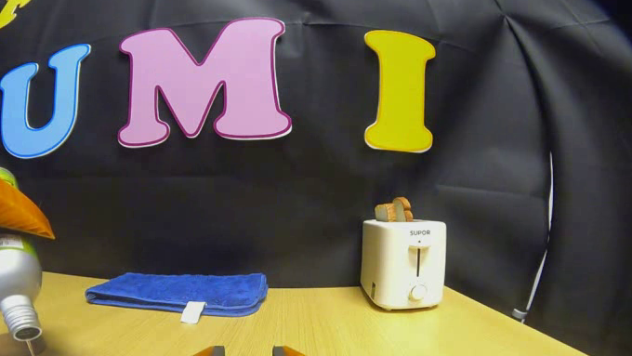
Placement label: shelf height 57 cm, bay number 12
> Kindly provide the distance between the toaster at 404,261 and the blue cloth at 179,291.
43.8 cm
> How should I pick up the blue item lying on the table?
Pinch the fabric near the middle or an edge and lift it gently, since it is soft and will sag.
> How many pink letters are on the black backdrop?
Just one.
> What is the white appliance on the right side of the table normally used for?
It is used for browning slices of bread.
> What's the distance from my viewpoint to the blue cloth at 179,291?
50.9 cm
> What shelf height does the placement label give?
57 cm
